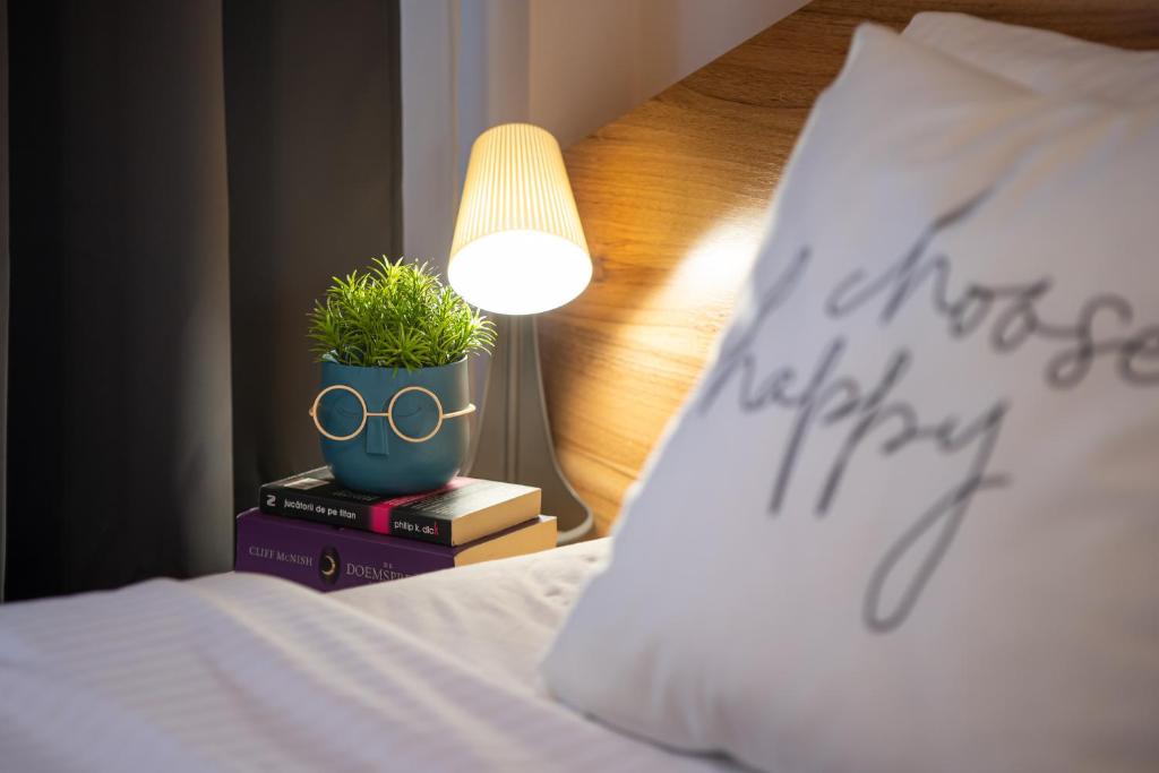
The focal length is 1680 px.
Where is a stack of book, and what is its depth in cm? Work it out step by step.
Pixel: (385, 530)
Edges: (239, 537), (554, 521)
Span in pixels = √((554 - 239)² + (537 - 521)²) = 315 px
True span ≈ 22.8 cm
Distance = focal length × true span / span in pixels = 1680 × 22.8 / 315 = 121.6 cm
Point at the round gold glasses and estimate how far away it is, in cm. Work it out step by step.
Pixel: (386, 413)
Edges: (309, 412), (473, 412)
Span in pixels = 473 - 309 = 164 px
True span ≈ 11.8 cm
Distance = focal length × true span / span in pixels = 1680 × 11.8 / 164 = 120.9 cm
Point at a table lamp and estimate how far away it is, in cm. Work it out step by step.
Pixel: (517, 288)
Edges: (511, 125), (563, 541)
Span in pixels = √((563 - 511)² + (541 - 125)²) = 419 px
True span ≈ 32.3 cm
Distance = focal length × true span / span in pixels = 1680 × 32.3 / 419 = 129.5 cm
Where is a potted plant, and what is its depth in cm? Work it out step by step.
Pixel: (395, 377)
Edges: (393, 492), (400, 258)
Span in pixels = √((400 - 393)² + (492 - 258)²) = 234 px
True span ≈ 17.2 cm
Distance = focal length × true span / span in pixels = 1680 × 17.2 / 234 = 123.5 cm
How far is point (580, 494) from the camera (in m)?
1.40
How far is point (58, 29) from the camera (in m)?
1.27
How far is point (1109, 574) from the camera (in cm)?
67.2
